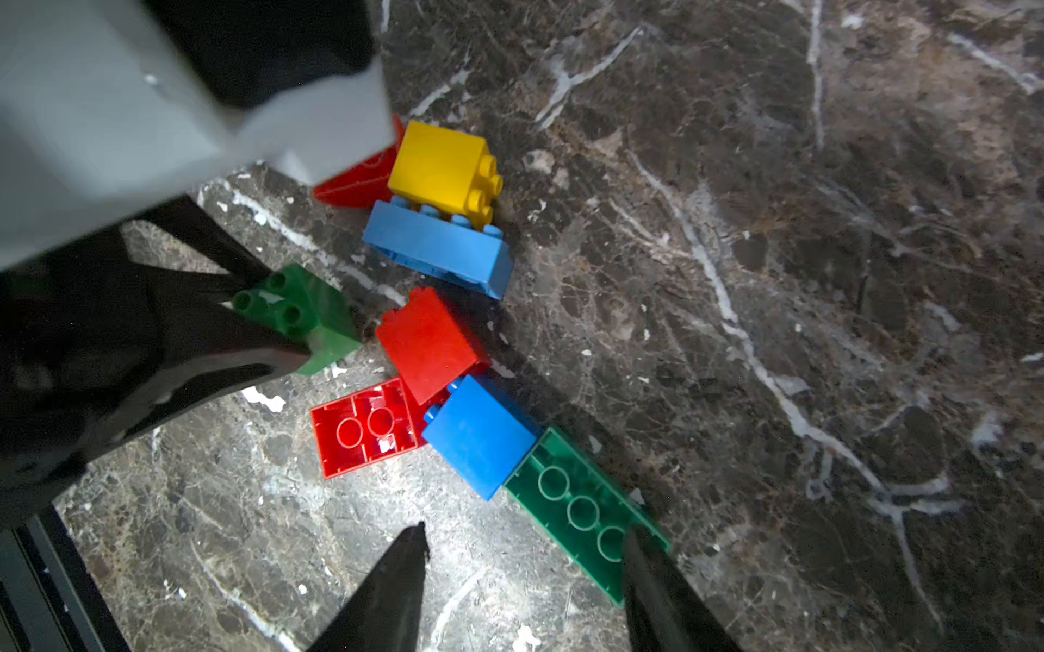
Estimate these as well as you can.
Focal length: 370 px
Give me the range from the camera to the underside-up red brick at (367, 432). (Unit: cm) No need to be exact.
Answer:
Roughly 17cm
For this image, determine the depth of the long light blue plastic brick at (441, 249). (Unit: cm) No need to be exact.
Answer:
Roughly 16cm
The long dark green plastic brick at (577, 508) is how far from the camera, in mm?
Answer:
Roughly 154mm
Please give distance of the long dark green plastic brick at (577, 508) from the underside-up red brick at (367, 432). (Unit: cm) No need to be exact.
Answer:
Roughly 10cm
